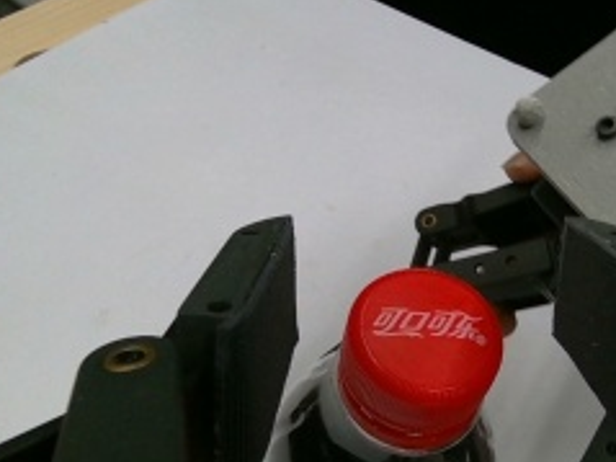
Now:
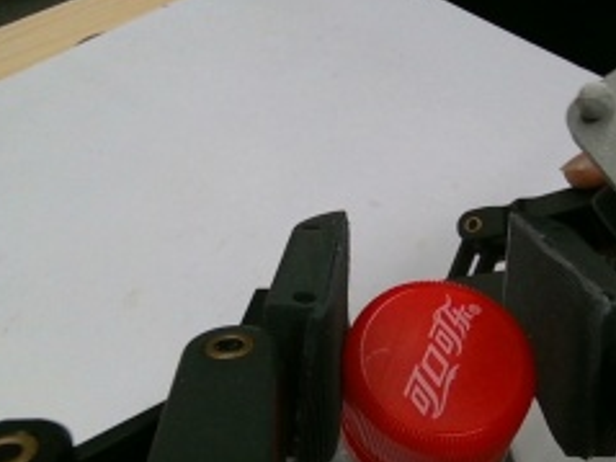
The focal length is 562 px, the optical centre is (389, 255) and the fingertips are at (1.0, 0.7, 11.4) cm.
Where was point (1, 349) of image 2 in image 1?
out of view
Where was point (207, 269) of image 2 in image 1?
[174, 283]
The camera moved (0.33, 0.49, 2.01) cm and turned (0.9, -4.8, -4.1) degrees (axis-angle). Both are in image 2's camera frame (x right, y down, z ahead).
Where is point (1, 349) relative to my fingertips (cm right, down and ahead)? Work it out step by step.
In image 1: out of view, so can't triangulate
Depth by eye ~ 27.7 cm
Right of the camera ~ -19.4 cm
Down from the camera ~ 4.7 cm
From the fingertips = (right, down, depth) - fingertips = (-19.4, 4.7, 27.7) - (1.0, 0.7, 11.4) = (-20.4, 4.0, 16.3) cm
If I closed now, would that point be between the fingertips? no
